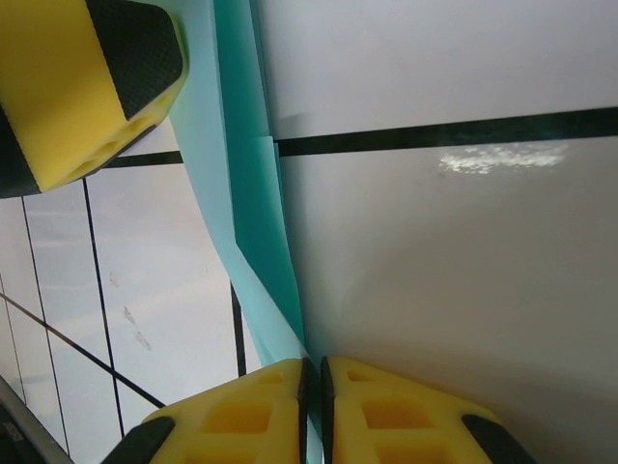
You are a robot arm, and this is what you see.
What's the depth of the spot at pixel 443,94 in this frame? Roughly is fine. 7 cm
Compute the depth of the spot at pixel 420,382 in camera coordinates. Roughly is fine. 8 cm
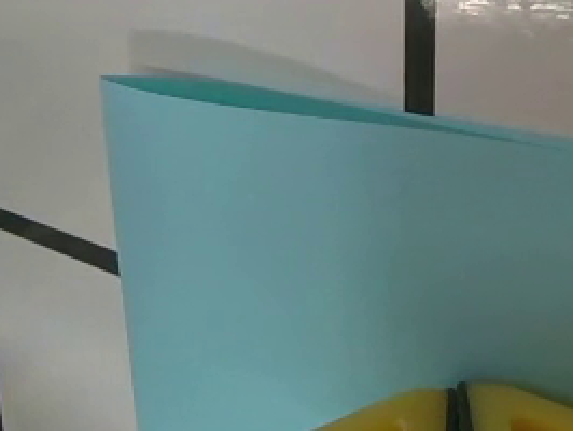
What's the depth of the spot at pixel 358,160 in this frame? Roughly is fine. 10 cm
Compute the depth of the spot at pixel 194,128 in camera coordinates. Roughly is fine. 11 cm
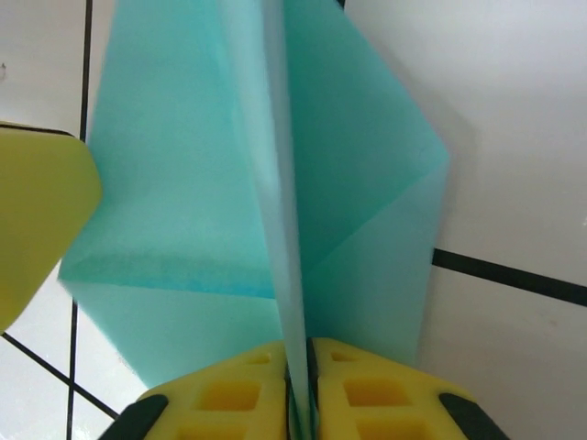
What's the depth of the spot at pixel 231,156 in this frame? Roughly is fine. 11 cm
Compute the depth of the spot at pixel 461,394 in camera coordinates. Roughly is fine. 6 cm
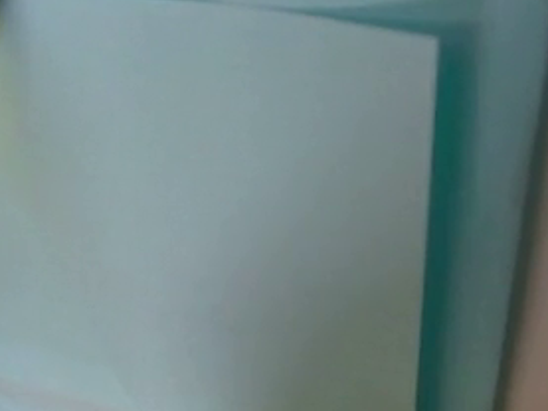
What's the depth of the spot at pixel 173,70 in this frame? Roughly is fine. 8 cm
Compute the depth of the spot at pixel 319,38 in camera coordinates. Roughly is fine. 6 cm
